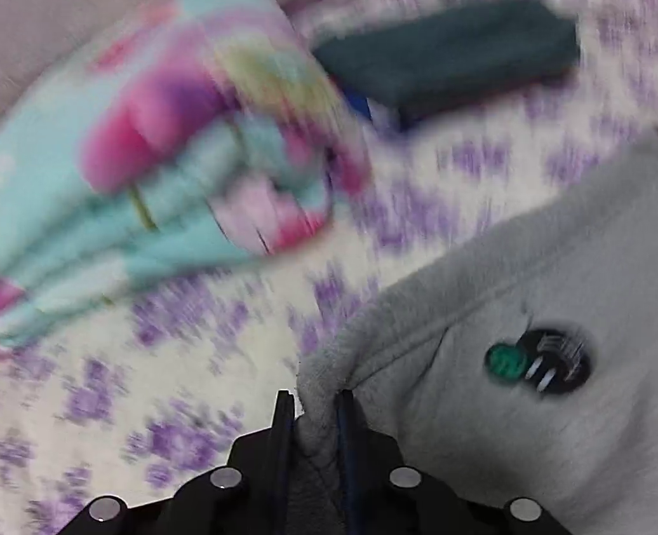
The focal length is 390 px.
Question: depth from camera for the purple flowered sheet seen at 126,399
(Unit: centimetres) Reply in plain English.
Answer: The depth of the purple flowered sheet seen at 126,399 is 19.7 cm.

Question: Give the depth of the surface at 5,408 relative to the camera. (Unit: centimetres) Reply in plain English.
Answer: The distance from the camera to the surface at 5,408 is 20.4 cm.

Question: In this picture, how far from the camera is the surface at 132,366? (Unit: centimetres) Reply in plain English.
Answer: The distance between the lens and the surface at 132,366 is 21.1 cm.

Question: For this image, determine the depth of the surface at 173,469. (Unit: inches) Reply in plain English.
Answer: In camera coordinates, the surface at 173,469 has a depth of 6.6 in.

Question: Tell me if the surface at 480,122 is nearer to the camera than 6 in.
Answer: No.

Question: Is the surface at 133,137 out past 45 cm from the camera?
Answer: No.

